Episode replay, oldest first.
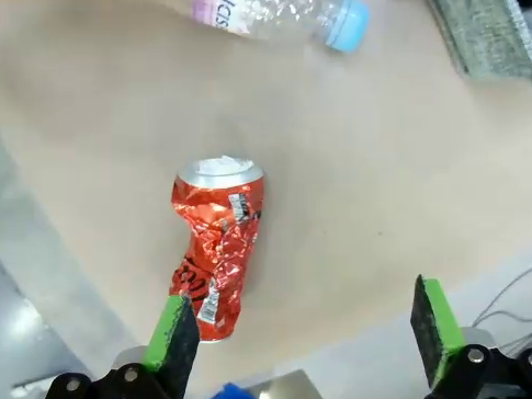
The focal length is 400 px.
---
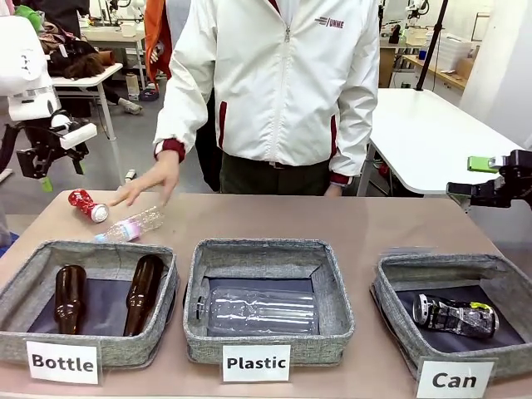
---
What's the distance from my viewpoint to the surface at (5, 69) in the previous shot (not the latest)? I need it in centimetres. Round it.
Approx. 25 centimetres.
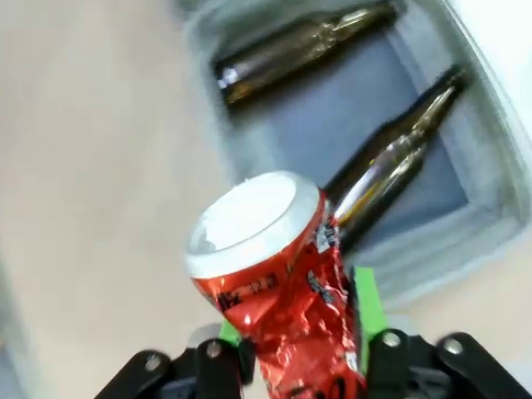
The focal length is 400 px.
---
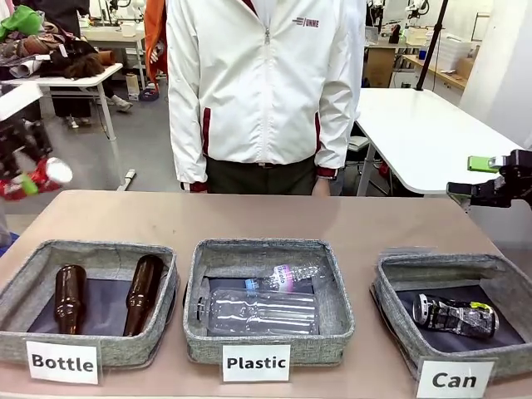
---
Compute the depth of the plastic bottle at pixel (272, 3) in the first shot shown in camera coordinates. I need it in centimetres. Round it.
Approx. 19 centimetres.
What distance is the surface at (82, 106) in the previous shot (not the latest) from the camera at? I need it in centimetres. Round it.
Approx. 42 centimetres.
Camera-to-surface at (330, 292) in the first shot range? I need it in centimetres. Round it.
Approx. 31 centimetres.
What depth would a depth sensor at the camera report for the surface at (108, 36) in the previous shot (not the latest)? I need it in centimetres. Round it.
Approx. 42 centimetres.
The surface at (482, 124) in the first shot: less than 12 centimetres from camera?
No.
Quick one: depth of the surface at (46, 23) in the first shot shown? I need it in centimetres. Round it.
Approx. 24 centimetres.
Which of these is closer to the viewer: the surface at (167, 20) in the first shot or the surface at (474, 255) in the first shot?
The surface at (167, 20) in the first shot.
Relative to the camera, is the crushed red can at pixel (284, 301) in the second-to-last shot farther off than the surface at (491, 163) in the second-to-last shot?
No.
